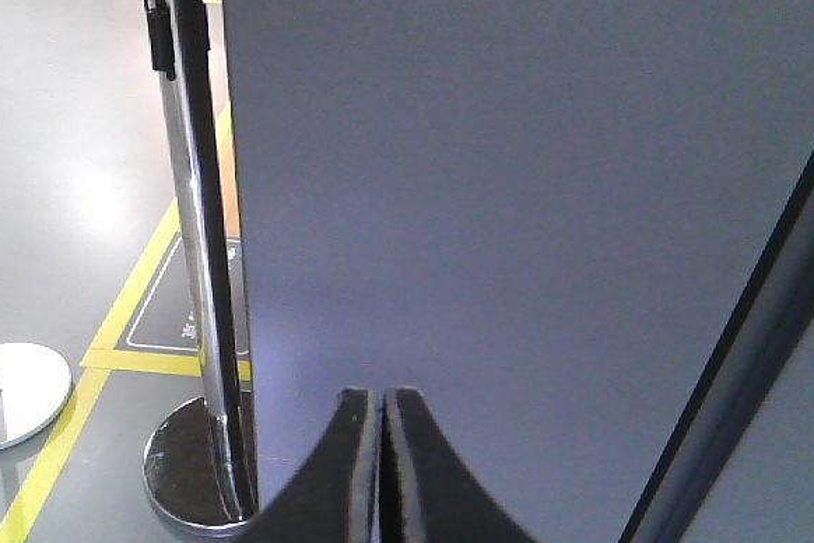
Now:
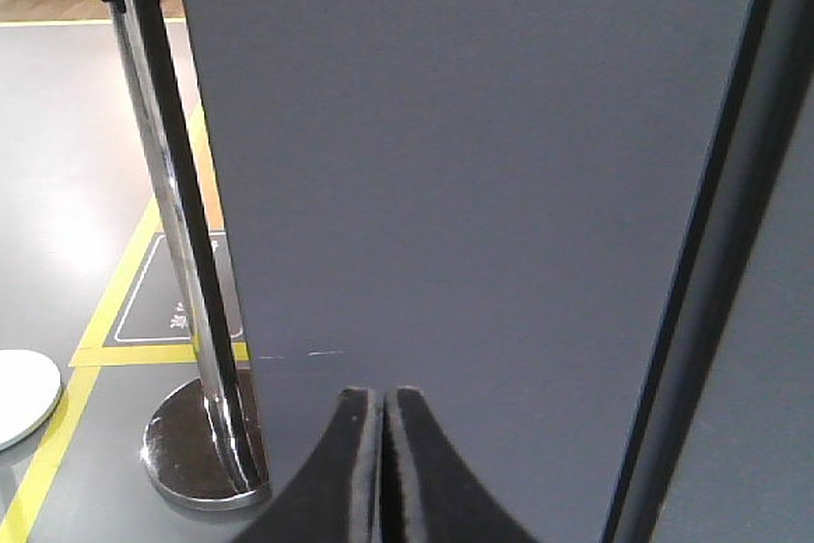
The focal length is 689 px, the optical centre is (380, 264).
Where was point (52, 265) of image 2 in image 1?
[73, 255]
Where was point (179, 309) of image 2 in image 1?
[191, 318]
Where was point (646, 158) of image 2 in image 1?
[658, 341]
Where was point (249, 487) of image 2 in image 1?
[241, 517]
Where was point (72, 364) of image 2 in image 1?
[82, 364]
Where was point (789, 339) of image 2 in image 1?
[775, 504]
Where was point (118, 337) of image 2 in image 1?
[130, 341]
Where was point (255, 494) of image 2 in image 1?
[246, 525]
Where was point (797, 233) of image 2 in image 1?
[796, 420]
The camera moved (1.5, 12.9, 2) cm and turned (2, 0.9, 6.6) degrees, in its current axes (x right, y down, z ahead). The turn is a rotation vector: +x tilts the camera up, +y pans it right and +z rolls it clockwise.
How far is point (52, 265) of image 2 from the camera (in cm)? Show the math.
In image 1: (73, 255)
Lens distortion: small
Corrected for the turn = (73, 255) rotated by (-2, -0.9, -6.6) degrees = (62, 315)
Shift in y = 315 - 265 = 50 px
Pixels from centre = 315 - 264 = 51 px
Depth = (focal length * move down - pixels from centre * move ahead) / shift = (689 * 12.9 - 51 * 2) / 50 = (8888.1 - 102) / 50 = 8786.1 / 50 = 175.7 cm
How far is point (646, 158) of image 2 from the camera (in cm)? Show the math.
In image 1: (658, 341)
Lens distortion: small
Corrected for the turn = (658, 341) rotated by (-2, -0.9, -6.6) degrees = (655, 333)
Shift in y = 333 - 158 = 175 px
Pixels from centre = 333 - 264 = 69 px
Depth = (focal length * move down - pixels from centre * move ahead) / shift = (689 * 12.9 - 69 * 2) / 175 = (8888.1 - 138) / 175 = 8750.1 / 175 = 50.0 cm
